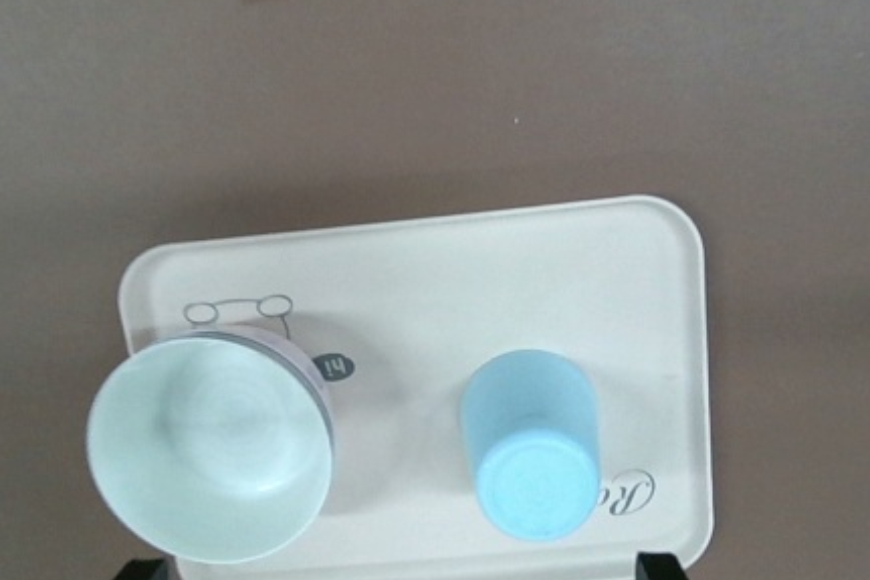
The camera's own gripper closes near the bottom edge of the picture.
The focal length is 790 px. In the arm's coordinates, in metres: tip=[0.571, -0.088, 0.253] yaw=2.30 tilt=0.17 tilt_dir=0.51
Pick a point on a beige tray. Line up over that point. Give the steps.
Beige tray: pixel (471, 263)
Where the gripper would land: (454, 268)
Error right in the image ≈ 0.009 m
Error up in the image ≈ 0.003 m
Image right, in the arm's axes = (cos(yaw), sin(yaw)) = (cos(2.30), sin(2.30)) = (-0.666, 0.746)
Image up, in the arm's axes = (-sin(yaw), cos(yaw)) = (-0.746, -0.666)
Move = error right · image right + error up · image up = 0.009 · (-0.666, 0.746) + 0.003 · (-0.746, -0.666) = (-0.008, 0.005) m
Goal = tip + move = (0.571, -0.088) + (-0.008, 0.005) = (0.563, -0.083) m
Length of the move = √((-0.008)² + 0.005²) = 0.009 m
Already lined up (within 0.02 m)? 0.009 < 0.02, so yes
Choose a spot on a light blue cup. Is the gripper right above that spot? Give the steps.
Light blue cup: pixel (533, 443)
Where the gripper would land: (454, 268)
Error right in the image ≈ 0.037 m
Error up in the image ≈ -0.057 m
Image right, in the arm's axes = (cos(yaw), sin(yaw)) = (cos(2.30), sin(2.30)) = (-0.666, 0.746)
Image up, in the arm's axes = (-sin(yaw), cos(yaw)) = (-0.746, -0.666)
Move = error right · image right + error up · image up = 0.037 · (-0.666, 0.746) + (-0.057) · (-0.746, -0.666) = (0.018, 0.066) m
Goal = tip + move = (0.571, -0.088) + (0.018, 0.066) = (0.589, -0.022) m
Length of the move = √(0.018² + 0.066²) = 0.068 m
Lined up (within 0.02 m)? 0.068 ≥ 0.02, so no
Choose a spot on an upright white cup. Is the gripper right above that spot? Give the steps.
Upright white cup: pixel (210, 447)
Where the gripper would land: (454, 268)
Error right in the image ≈ -0.132 m
Error up in the image ≈ -0.094 m
Image right, in the arm's axes = (cos(yaw), sin(yaw)) = (cos(2.30), sin(2.30)) = (-0.666, 0.746)
Image up, in the arm's axes = (-sin(yaw), cos(yaw)) = (-0.746, -0.666)
Move = error right · image right + error up · image up = -0.132 · (-0.666, 0.746) + (-0.094) · (-0.746, -0.666) = (0.158, -0.036) m
Goal = tip + move = (0.571, -0.088) + (0.158, -0.036) = (0.729, -0.124) m
Length of the move = √(0.158² + (-0.036)²) = 0.162 m
Lined up (within 0.02 m)? 0.162 ≥ 0.02, so no
